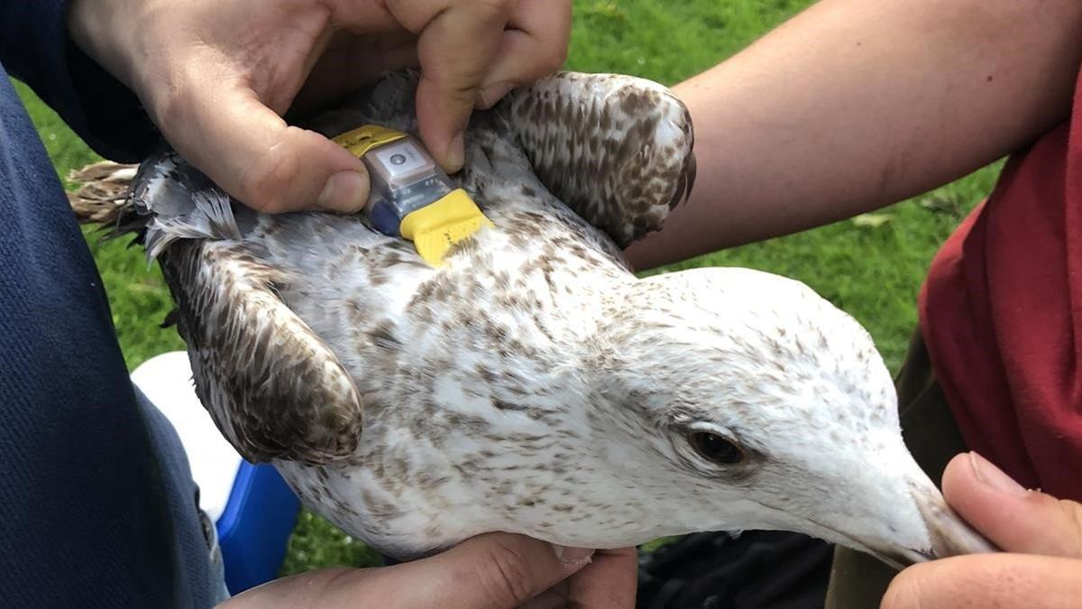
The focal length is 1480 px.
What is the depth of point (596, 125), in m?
0.84
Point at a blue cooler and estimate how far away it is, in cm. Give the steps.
Location: (225, 477)
Edges: (156, 357), (277, 572)
Size in pixels = √((277 − 156)² + (572 − 357)²) = 247 px
Physical size ≈ 20.3 cm
Distance = focal length × physical size / size in pixels = 1480 × 20.3 / 247 = 121.6 cm
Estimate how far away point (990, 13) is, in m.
0.93
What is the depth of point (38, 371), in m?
0.78
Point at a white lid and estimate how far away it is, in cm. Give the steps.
Location: (190, 427)
Edges: (156, 355), (227, 501)
Size in pixels = √((227 − 156)² + (501 − 355)²) = 162 px
Physical size ≈ 13.4 cm
Distance = focal length × physical size / size in pixels = 1480 × 13.4 / 162 = 122.4 cm
